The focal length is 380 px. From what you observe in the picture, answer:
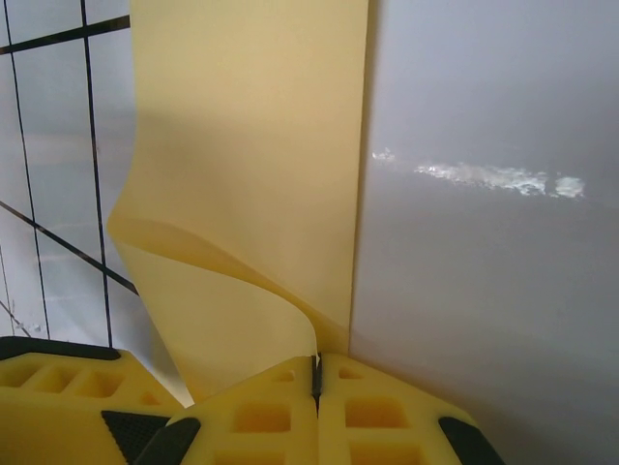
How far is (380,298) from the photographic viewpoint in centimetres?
8.2

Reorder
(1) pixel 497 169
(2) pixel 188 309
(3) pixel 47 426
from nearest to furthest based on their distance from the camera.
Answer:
(1) pixel 497 169, (3) pixel 47 426, (2) pixel 188 309

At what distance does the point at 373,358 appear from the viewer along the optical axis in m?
0.086

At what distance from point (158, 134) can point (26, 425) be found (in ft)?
0.292

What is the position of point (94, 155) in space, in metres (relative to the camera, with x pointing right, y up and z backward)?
(-0.092, 0.035, -0.163)

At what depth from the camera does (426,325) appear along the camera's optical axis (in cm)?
7.6

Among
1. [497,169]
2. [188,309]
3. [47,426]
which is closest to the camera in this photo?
[497,169]

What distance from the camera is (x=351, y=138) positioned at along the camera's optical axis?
0.080m

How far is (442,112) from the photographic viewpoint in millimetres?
67

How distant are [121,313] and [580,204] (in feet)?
0.578

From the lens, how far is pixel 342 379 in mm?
78

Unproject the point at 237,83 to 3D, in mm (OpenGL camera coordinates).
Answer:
(-18, 39, -98)

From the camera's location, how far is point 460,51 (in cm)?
6.4

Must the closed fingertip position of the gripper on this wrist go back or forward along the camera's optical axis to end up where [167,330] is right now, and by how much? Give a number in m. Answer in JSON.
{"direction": "forward", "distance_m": 0.042}

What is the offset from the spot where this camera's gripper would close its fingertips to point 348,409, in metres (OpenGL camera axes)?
(0.005, 0.003, 0.023)

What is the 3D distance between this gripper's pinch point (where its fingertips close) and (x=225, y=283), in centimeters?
3.8

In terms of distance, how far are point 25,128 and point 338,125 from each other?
22.0 centimetres

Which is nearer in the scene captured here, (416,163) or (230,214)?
(416,163)

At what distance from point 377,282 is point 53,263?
22.1cm

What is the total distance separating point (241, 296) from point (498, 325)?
0.066 metres

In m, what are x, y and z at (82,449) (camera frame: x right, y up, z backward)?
(-0.059, -0.055, -0.098)

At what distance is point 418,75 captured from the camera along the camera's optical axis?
0.226 feet

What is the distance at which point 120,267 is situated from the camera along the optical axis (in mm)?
165

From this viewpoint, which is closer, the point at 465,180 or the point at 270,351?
the point at 465,180

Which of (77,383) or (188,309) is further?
(188,309)

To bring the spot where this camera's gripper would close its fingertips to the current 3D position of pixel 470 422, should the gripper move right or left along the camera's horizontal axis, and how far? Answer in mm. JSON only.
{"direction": "right", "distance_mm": 24}

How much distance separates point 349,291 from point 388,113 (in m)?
0.039
